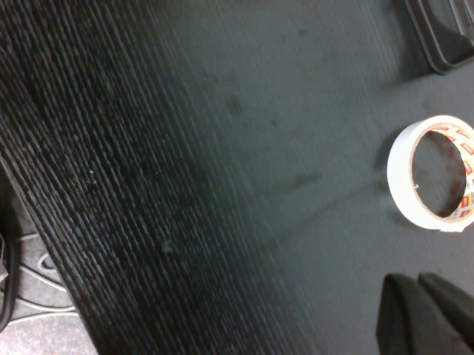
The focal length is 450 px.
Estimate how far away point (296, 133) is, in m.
0.356
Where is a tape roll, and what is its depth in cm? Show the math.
Location: (452, 127)
Opposite edges: (430, 118), (430, 228)
Size in the image = 228 - 118 = 110 px
True size ~ 9.5 cm
Distance = focal length * true size / size in the image = 450 * 9.5 / 110 = 38.9 cm
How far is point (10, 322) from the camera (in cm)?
103.9
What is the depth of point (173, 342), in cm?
30.8
